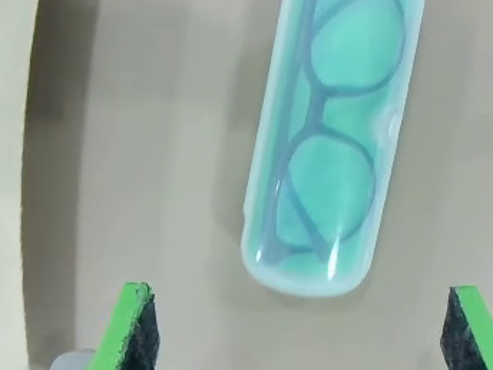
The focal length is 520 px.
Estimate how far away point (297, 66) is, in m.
0.218
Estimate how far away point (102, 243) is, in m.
0.246
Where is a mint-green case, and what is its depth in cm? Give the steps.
Pixel: (331, 116)
Endpoints: (264, 100), (400, 126)
Apparent span = √((400 - 264)² + (126 - 100)²) = 138 px
True span ≈ 6.2 cm
Distance from the camera = focal length · true span / apparent span = 520 · 6.2 / 138 = 23.4 cm
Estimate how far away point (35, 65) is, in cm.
22.7
